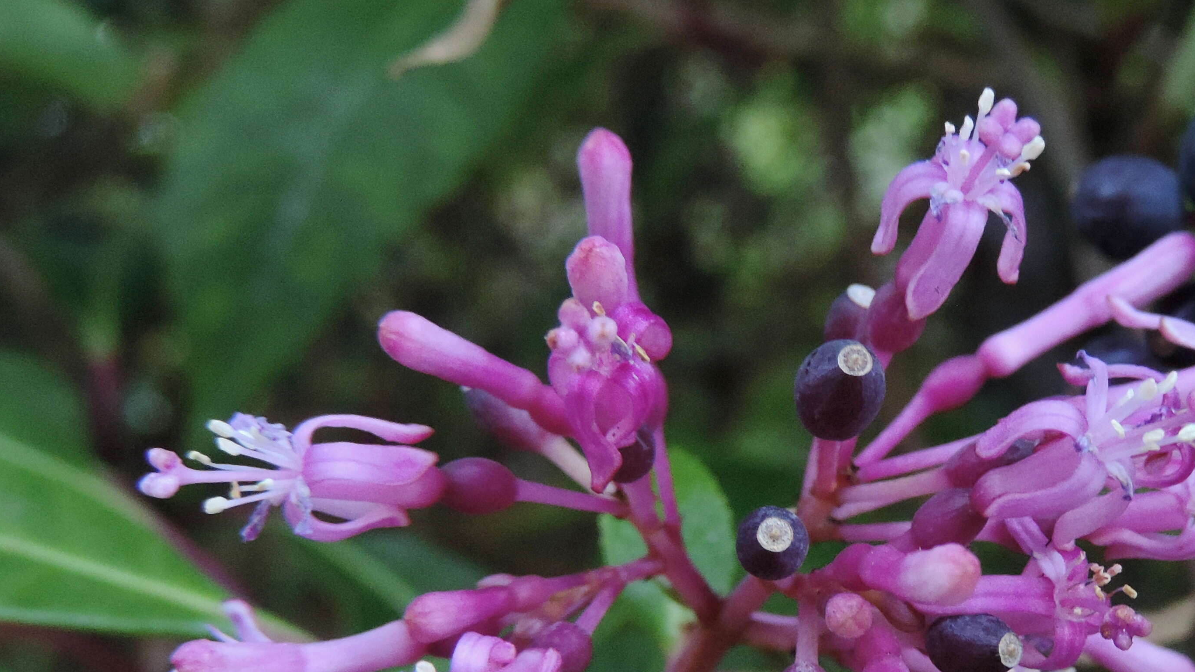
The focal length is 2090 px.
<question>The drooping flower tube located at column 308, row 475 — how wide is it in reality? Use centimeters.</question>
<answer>0.7 cm.</answer>
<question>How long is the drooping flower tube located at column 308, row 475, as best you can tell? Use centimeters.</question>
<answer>1.8 cm.</answer>
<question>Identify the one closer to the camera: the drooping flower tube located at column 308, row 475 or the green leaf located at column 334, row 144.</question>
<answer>The drooping flower tube.</answer>
